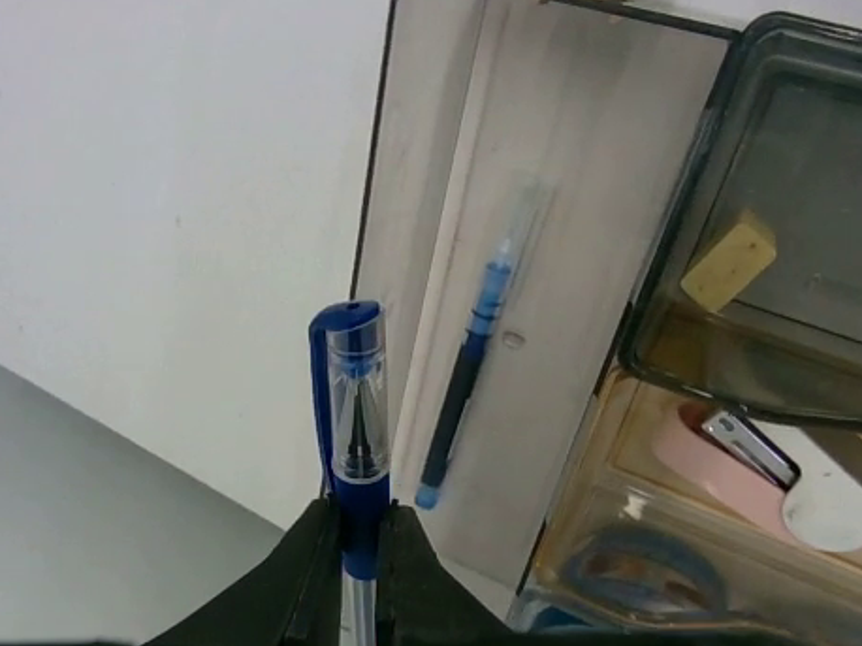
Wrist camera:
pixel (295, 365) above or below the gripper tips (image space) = above
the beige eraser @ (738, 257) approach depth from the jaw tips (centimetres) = 7.2
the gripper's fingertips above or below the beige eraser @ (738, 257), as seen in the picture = below
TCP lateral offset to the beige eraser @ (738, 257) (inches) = right: 3.8
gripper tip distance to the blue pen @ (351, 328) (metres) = 0.050
